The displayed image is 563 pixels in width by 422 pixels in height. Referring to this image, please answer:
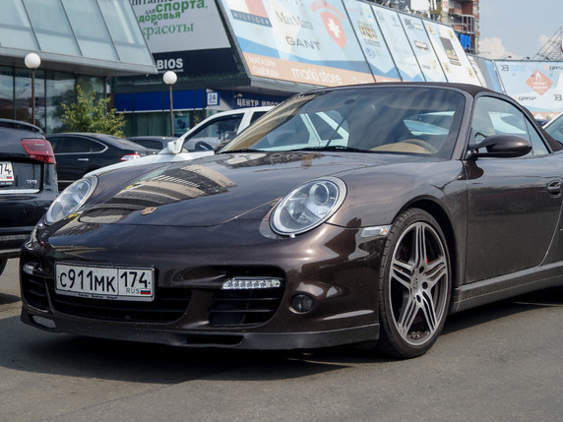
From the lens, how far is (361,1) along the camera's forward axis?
4900cm

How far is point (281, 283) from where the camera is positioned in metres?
3.47

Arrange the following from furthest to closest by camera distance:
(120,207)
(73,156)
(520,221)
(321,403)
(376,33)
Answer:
(376,33)
(73,156)
(520,221)
(120,207)
(321,403)

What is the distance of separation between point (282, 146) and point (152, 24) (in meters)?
37.3

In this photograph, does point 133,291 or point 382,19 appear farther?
point 382,19

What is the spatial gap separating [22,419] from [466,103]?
9.63ft

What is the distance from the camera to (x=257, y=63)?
126ft

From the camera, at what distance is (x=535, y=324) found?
4930 mm

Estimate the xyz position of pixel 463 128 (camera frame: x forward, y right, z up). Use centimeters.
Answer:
(466, 96, 44)

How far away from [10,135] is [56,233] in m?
1.72

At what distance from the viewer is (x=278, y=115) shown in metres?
5.32

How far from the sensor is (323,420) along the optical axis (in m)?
2.98

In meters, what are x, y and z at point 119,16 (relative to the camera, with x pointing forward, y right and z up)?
(29.05, -5.33, 6.42)

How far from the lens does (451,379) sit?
359 cm

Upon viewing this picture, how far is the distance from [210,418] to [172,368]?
2.62 ft

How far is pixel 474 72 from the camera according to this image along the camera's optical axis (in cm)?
6315

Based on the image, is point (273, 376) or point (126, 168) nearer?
point (273, 376)

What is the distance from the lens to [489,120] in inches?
200

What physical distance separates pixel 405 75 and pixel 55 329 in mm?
46599

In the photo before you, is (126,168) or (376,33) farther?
(376,33)

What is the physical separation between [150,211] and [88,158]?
14278 mm

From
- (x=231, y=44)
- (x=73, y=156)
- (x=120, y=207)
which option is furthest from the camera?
(x=231, y=44)

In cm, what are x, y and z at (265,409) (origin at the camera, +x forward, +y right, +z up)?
(311, -6, -70)
